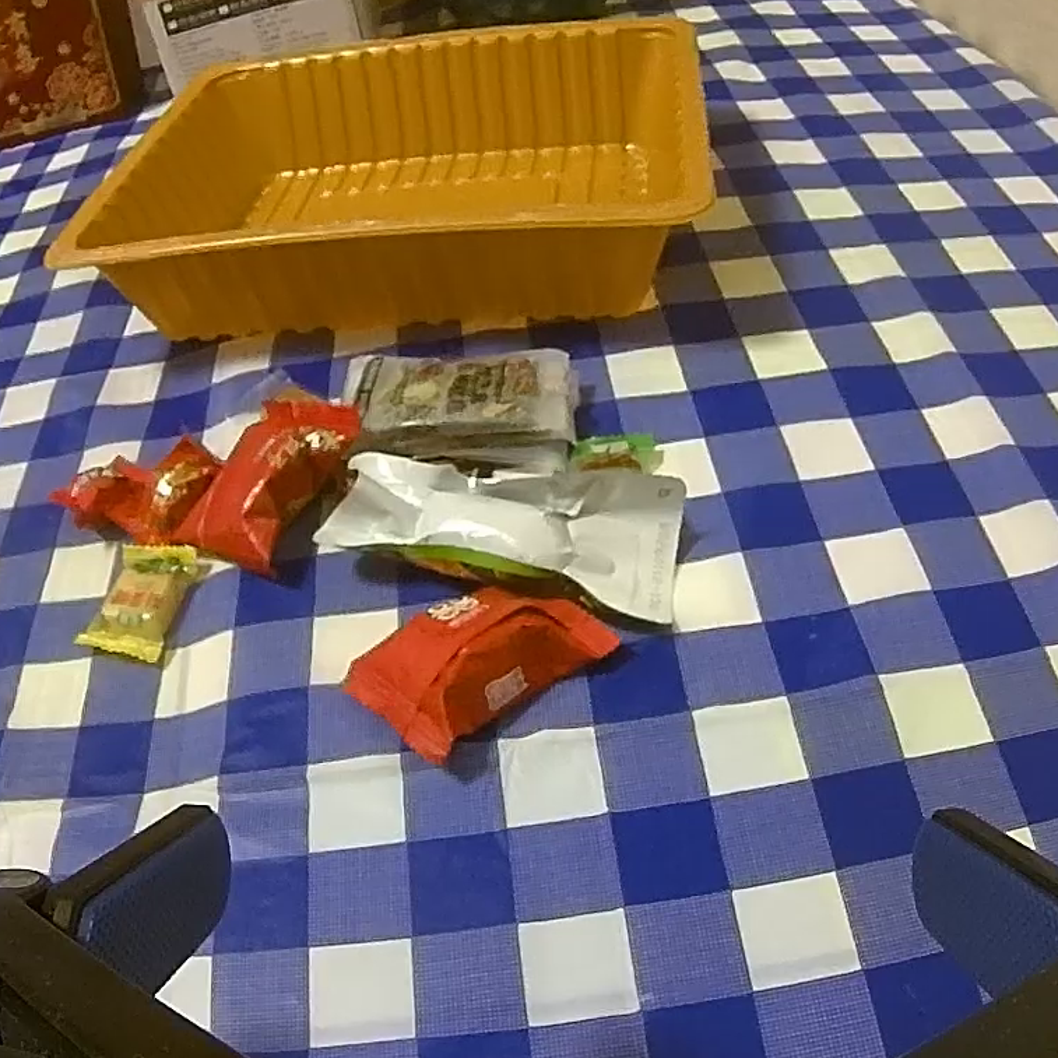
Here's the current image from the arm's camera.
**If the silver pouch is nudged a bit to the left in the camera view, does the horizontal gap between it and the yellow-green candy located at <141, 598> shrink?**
Yes

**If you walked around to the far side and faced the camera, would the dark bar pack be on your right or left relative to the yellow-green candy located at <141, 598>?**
Left

